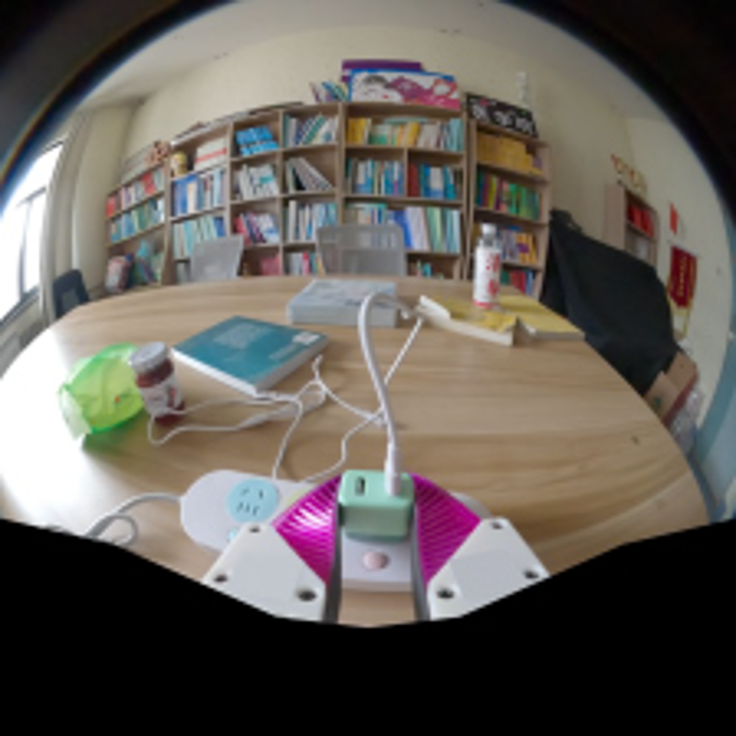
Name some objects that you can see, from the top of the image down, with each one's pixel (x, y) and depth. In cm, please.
1. wooden bookshelf: [524, 162]; 140.0 cm
2. wooden bookshelf: [438, 188]; 156.6 cm
3. gray chair: [346, 248]; 134.3 cm
4. gray chair: [218, 257]; 166.3 cm
5. plastic drink bottle: [487, 261]; 56.7 cm
6. open yellow book: [451, 313]; 56.1 cm
7. teal book: [251, 356]; 40.3 cm
8. glass jar: [152, 369]; 25.0 cm

